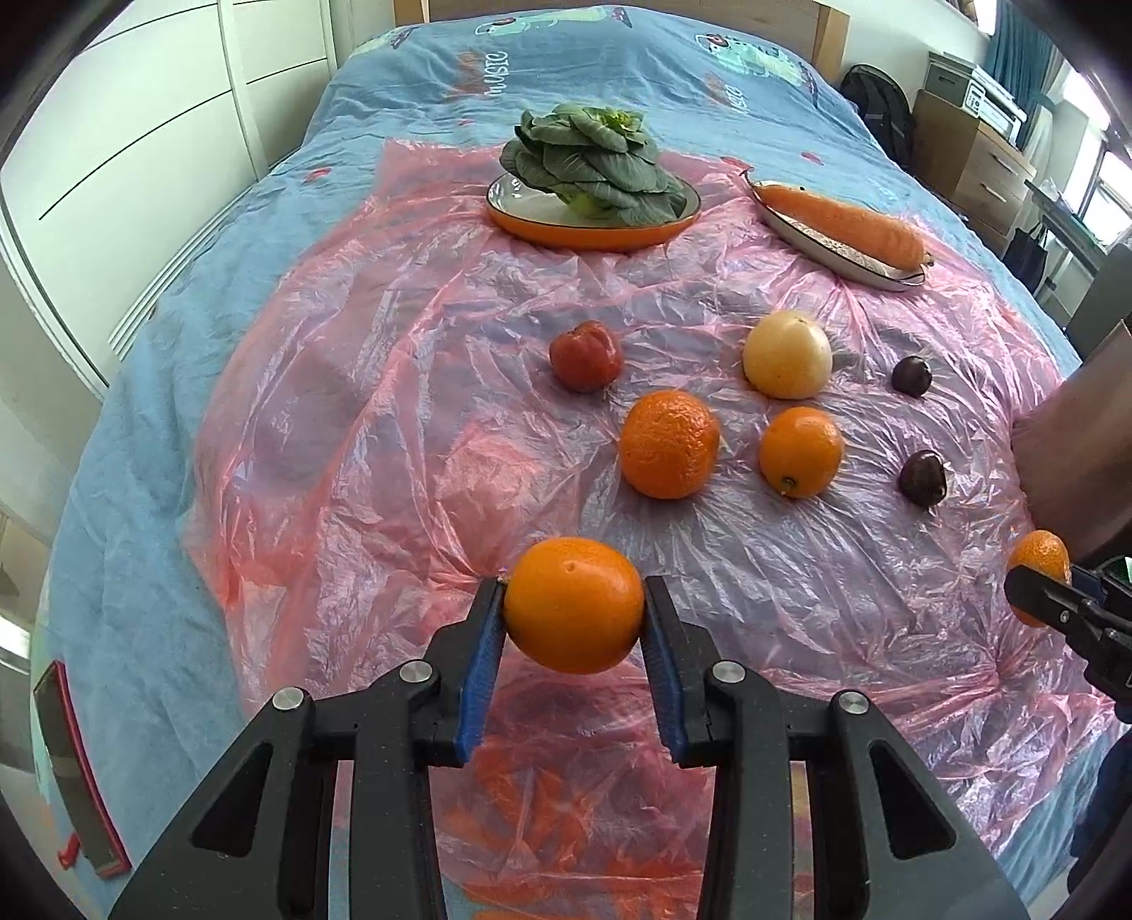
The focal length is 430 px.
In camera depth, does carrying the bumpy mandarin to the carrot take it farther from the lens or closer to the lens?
Farther
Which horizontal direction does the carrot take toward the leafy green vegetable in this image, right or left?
Left
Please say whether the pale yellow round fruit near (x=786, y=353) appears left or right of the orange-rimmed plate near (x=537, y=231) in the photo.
Right
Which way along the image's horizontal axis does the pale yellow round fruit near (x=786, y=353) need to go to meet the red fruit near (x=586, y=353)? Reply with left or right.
Left
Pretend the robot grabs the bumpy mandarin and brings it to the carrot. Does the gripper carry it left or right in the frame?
Right
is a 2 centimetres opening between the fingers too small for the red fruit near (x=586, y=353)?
Yep
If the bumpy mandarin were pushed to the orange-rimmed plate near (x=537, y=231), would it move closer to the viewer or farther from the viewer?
Farther
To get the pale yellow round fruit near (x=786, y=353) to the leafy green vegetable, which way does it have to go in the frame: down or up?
Up
